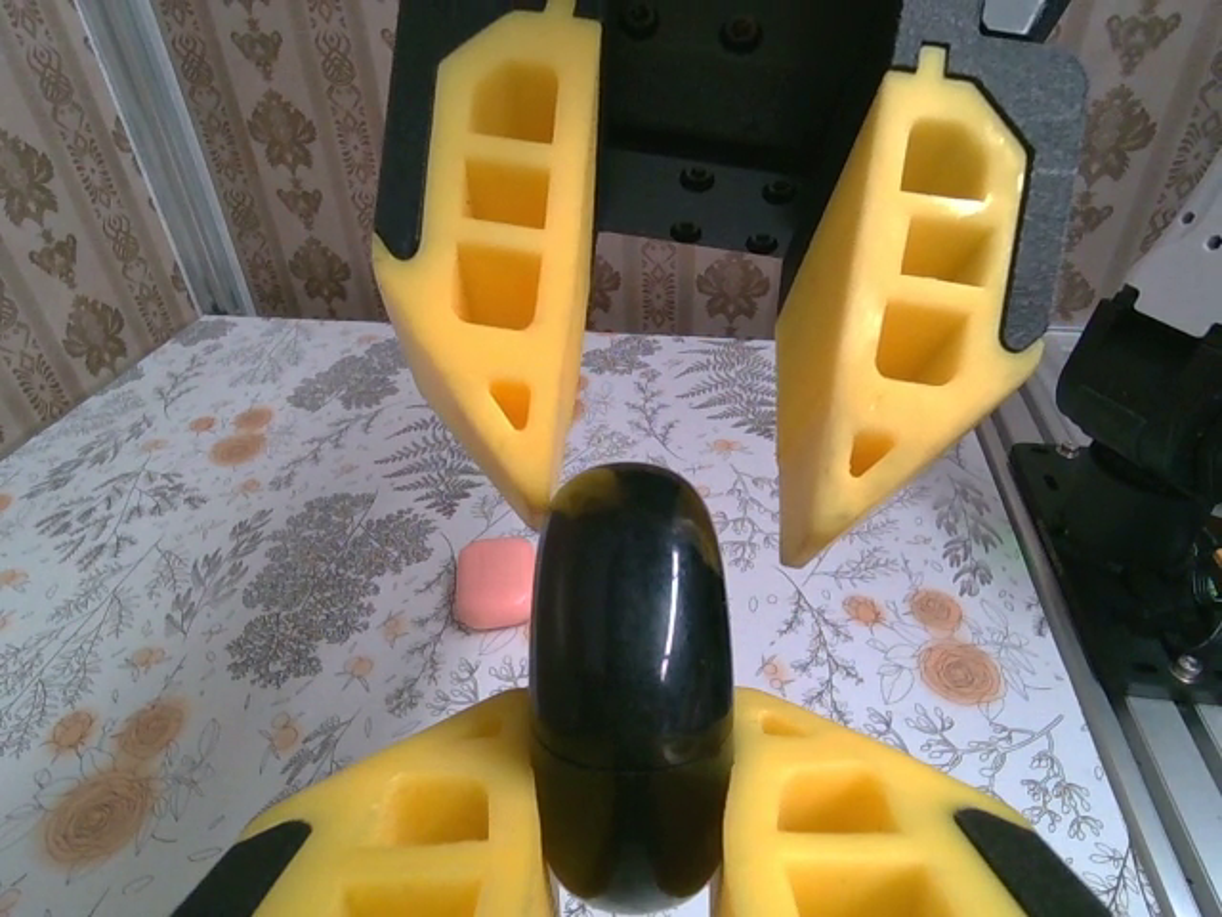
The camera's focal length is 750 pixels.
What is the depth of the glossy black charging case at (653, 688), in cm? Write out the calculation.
Physical size ≈ 1.9 cm
Endpoints: (529, 688), (732, 688)
Apparent size = 732 − 529 = 203 px
Distance from the camera = focal length × physical size ÷ apparent size = 750 × 1.9 ÷ 203 = 7.0 cm
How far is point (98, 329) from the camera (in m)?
0.67
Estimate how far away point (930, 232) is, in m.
0.10
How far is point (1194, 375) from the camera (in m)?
0.32
